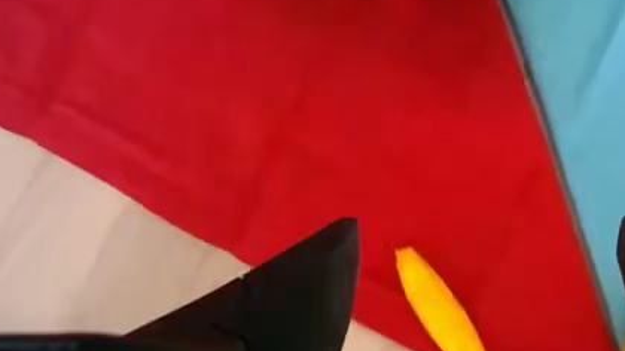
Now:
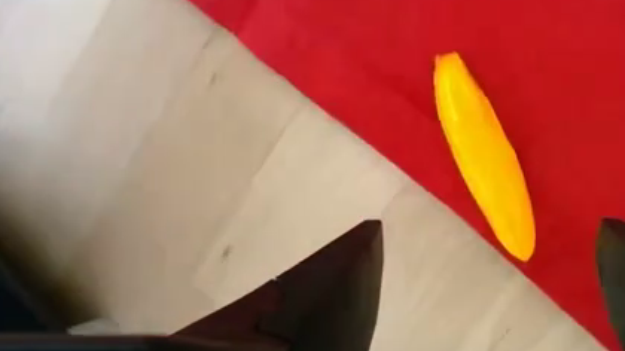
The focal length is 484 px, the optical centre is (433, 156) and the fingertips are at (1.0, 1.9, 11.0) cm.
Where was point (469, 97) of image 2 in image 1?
[426, 275]
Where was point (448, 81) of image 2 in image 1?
[408, 265]
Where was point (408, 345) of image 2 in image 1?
out of view
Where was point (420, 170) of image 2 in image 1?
[396, 332]
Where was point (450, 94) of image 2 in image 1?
[411, 275]
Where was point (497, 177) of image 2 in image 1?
[456, 331]
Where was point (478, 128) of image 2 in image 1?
[436, 297]
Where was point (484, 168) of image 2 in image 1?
[445, 325]
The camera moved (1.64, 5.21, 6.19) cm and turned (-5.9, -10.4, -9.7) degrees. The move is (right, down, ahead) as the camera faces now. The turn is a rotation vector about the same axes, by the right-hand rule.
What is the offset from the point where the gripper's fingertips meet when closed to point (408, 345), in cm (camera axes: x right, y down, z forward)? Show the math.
In image 1: out of view, so can't triangulate
Depth ≈ 16.2 cm
Right of the camera = (x − centre x) × depth ÷ focal length = (408 − 433) × 16.2 ÷ 484 = -0.8 cm
Down from the camera = (y − centre y) × depth ÷ focal length = (345 − 156) × 16.2 ÷ 484 = 6.3 cm
From the fingertips = (right, down, depth) − fingertips = (-0.8, 6.3, 16.2) − (1.0, 1.9, 11.0) = (-1.8, 4.4, 5.2) cm
Between the fingers? no
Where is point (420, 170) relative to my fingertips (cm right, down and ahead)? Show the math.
In image 1: (396, 332)
Lens distortion: small
Without the rotation = (396, 332) rotated by (5.9, 10.4, 9.7) degrees = (459, 276)
Shift in y = 276 − 170 = 106 px
Pixels from centre = 276 − 156 = 120 px
Depth = (focal length × move down − pixels from centre × move ahead) ÷ shift = (484 × 5.21 − 120 × 6.19) ÷ 106 = (2521.64 − 742.8) ÷ 106 = 1778.84 ÷ 106 = 16.8 cm
Right of the camera = (x − centre x) × depth ÷ focal length = (420 − 433) × 16.8 ÷ 484 = -0.5 cm
Down from the camera = (y − centre y) × depth ÷ focal length = (170 − 156) × 16.8 ÷ 484 = 0.5 cm
From the fingertips = (right, down, depth) − fingertips = (-0.5, 0.5, 16.8) − (1.0, 1.9, 11.0) = (-1.5, -1.4, 5.8) cm
Between the fingers? no
